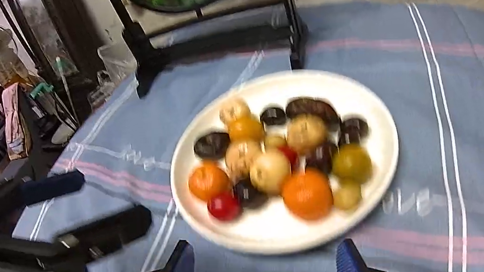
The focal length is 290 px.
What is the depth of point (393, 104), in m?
0.325
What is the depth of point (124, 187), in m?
0.375
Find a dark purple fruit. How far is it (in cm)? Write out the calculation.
Pixel: (248, 195)
Edge pixels: (235, 184), (260, 206)
Size in the image = sqrt((260 - 235)^2 + (206 - 184)^2) = 33 px
Real size: about 3.4 cm
Distance from the camera = focal length * real size / size in the image = 290 * 3.4 / 33 = 29.9 cm
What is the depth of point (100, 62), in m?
1.376
